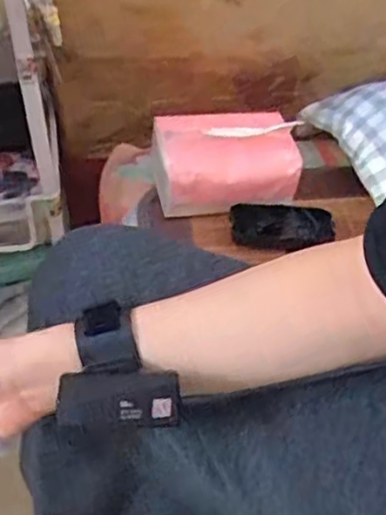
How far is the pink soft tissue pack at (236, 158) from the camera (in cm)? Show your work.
Endpoints: (154, 165), (303, 165)
True span ~ 16.1 cm
Span in pixels = 303 - 154 = 149 px
Focal length ~ 680 px
Distance = focal length * true span / span in pixels = 680 * 16.1 / 149 = 73.5 cm
